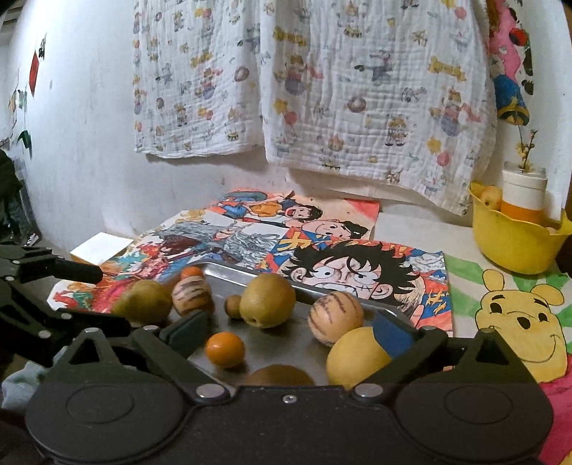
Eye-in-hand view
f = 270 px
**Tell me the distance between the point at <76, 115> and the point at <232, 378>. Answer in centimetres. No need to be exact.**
143 centimetres

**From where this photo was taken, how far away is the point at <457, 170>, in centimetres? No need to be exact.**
41 centimetres

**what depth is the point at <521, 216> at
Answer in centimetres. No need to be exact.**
29 centimetres

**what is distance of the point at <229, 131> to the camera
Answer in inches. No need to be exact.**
24 inches

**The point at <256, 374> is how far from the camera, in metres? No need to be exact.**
0.17 metres

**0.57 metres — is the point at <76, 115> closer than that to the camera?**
no

